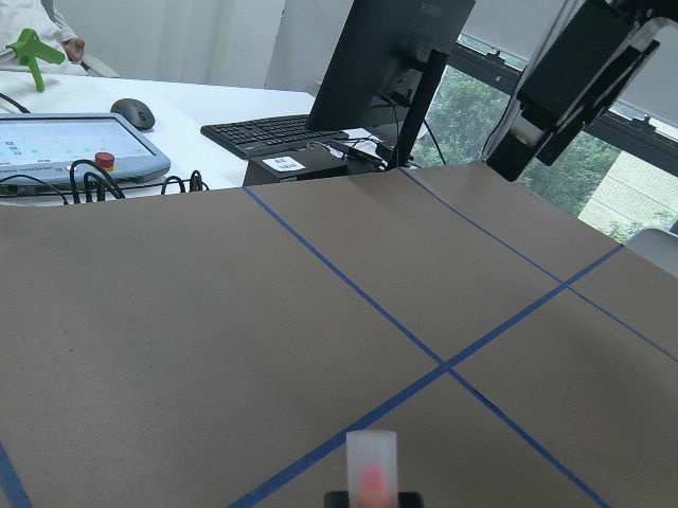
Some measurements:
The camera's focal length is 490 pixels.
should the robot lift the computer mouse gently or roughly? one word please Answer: gently
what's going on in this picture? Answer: a brown work surface marked with blue lines sits in front of a white desk holding computer gear and a tablet-like control panel, with windows off to the right.
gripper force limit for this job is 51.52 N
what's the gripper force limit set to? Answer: the gripper force limit is 51.52 N.
Which lies at the greater depth: the surface at 333,330 or the keyboard at 277,132? Answer: the keyboard at 277,132
What is the distance between the camera and the surface at 245,269? I need it in meters. Answer: It's roughly 0.574 meters from the lens.
Let me check the distance from the keyboard at 277,132 to the surface at 333,330. I need it in meters. Answer: The distance is about 0.795 meters.
The surface at 338,413 and the surface at 668,362: which one is nearer to the camera? Answer: The nearer one is the surface at 338,413.
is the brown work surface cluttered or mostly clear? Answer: mostly clear
